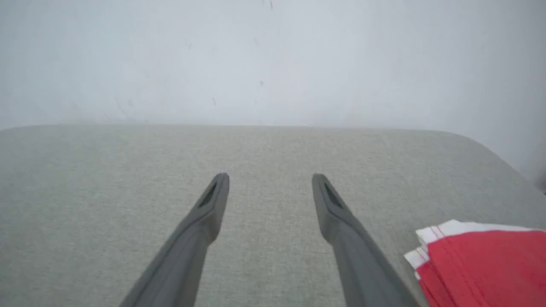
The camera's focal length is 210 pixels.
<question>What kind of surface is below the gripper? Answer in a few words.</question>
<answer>A plain grey surface</answer>
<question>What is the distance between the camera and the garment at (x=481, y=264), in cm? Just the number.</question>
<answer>14.5</answer>
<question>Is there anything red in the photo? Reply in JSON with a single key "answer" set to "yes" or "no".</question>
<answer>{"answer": "yes"}</answer>
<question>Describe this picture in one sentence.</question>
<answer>Two dark gripper fingers reach over a mostly empty grey surface in front of a pale wall, with red and white folded cloth at the right edge.</answer>
